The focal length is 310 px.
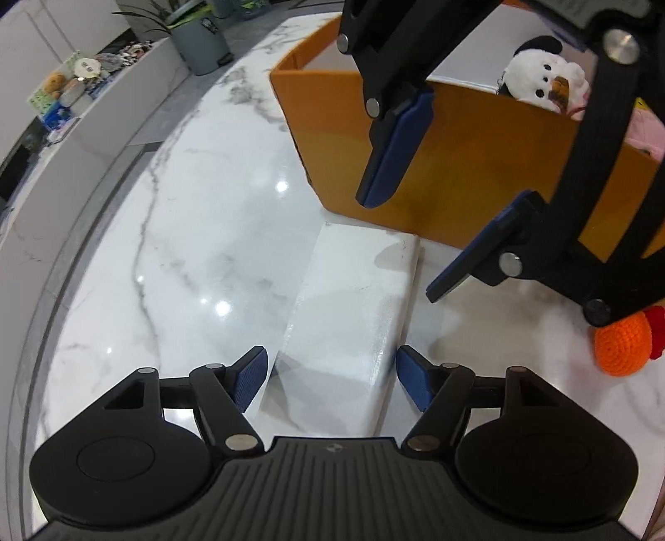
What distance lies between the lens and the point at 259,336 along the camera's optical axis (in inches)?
8.35

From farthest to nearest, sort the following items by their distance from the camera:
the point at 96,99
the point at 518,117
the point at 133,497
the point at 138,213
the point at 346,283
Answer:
the point at 96,99 > the point at 138,213 > the point at 346,283 > the point at 518,117 > the point at 133,497

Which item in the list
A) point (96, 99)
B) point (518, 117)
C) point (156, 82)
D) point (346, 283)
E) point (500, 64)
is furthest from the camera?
point (156, 82)

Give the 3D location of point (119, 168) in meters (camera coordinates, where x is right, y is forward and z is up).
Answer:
(-1.060, 1.206, 0.525)

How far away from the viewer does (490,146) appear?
112 millimetres

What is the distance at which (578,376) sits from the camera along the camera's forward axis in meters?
0.144

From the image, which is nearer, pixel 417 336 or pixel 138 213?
pixel 417 336

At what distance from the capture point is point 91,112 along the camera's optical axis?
0.979 meters

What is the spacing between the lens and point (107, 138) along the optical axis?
1123 millimetres

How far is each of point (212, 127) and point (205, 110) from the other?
60 mm

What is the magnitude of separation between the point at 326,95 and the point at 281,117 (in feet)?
0.695

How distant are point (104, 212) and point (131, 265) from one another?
1171 millimetres

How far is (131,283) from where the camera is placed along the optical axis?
0.267 metres

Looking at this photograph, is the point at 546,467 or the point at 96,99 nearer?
the point at 546,467

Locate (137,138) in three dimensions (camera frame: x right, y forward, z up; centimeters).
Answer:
(-102.1, 127.7, 71.3)

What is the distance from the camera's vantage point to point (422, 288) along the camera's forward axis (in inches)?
7.49

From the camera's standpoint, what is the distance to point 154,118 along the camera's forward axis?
51.99 inches

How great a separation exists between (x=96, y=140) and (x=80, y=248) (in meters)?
0.537

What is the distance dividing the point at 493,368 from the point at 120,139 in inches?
68.80

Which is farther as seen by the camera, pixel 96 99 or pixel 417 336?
pixel 96 99

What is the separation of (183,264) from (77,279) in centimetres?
117.0

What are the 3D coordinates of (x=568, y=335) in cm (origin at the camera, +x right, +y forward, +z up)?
(15.9, 15.8, -4.1)

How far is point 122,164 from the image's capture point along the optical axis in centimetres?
121.3
